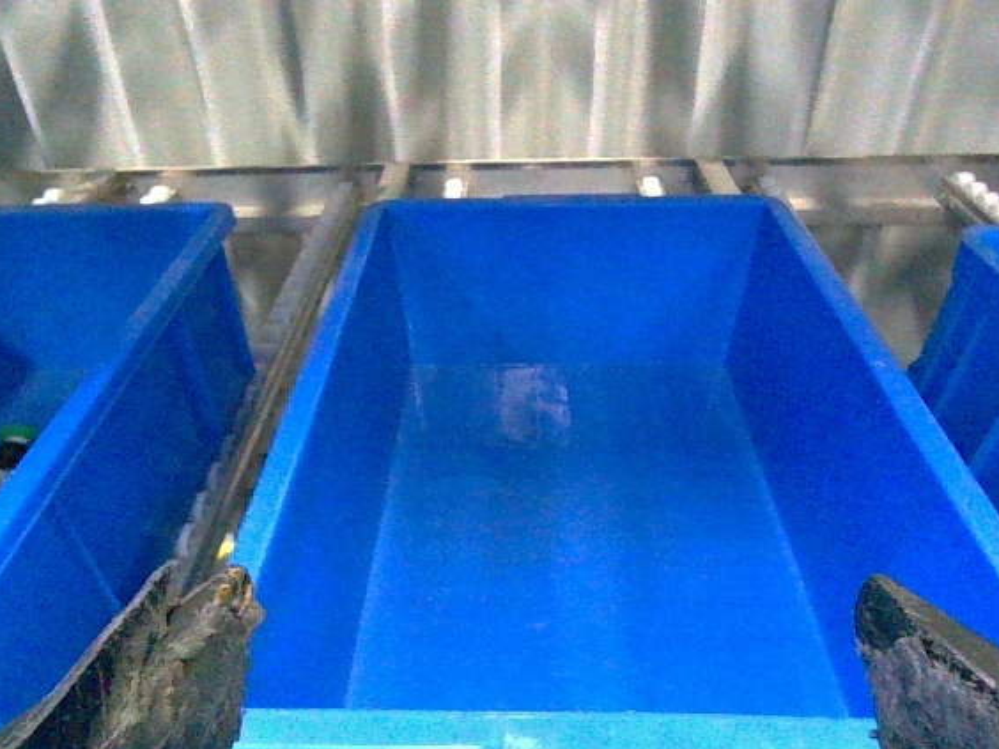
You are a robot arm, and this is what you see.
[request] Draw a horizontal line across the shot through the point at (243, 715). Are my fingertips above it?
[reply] Yes.
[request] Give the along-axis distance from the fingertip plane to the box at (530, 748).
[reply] It's 3.1 in.
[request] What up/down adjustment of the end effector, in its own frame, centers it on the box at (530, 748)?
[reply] The gripper should go 5.6 in down.
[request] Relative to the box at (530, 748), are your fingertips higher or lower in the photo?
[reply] The fingertips are higher in the photo.
